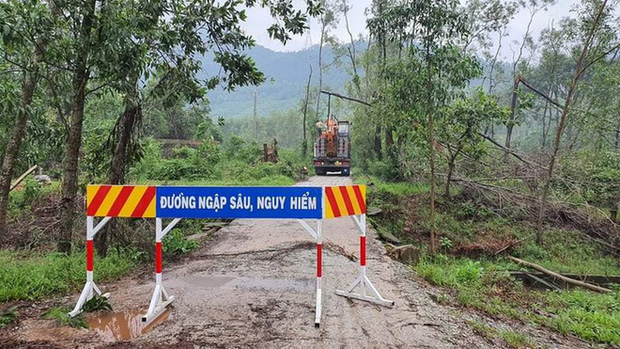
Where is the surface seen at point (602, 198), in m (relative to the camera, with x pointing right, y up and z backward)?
(10.94, -0.90, -14.74)

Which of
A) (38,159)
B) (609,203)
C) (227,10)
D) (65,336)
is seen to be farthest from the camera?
(609,203)

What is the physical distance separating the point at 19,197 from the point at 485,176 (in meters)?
16.8

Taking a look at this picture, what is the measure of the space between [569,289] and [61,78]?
38.9ft

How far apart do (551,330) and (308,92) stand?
1426 inches

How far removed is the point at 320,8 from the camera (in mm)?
6500

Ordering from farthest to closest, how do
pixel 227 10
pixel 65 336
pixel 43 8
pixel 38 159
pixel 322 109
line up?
pixel 322 109 → pixel 38 159 → pixel 227 10 → pixel 43 8 → pixel 65 336

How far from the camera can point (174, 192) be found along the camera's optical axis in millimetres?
4500

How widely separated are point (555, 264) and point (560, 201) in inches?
123

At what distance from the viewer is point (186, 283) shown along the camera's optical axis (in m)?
5.55

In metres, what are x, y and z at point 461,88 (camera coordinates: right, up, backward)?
(3.87, 2.20, -10.07)

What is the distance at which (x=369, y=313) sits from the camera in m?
4.59

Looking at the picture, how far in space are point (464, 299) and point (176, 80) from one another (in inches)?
229

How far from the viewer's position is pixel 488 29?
101ft

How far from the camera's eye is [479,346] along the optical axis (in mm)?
3982

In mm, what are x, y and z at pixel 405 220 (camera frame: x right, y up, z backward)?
(3399, -1637, -14023)

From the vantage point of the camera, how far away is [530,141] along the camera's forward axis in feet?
168

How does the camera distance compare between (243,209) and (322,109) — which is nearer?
(243,209)

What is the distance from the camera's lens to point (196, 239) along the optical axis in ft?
27.4

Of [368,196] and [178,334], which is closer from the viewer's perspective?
[178,334]

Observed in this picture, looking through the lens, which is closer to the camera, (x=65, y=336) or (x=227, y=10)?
(x=65, y=336)

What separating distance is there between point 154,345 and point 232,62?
4677 millimetres

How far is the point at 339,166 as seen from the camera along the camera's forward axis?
24734 millimetres
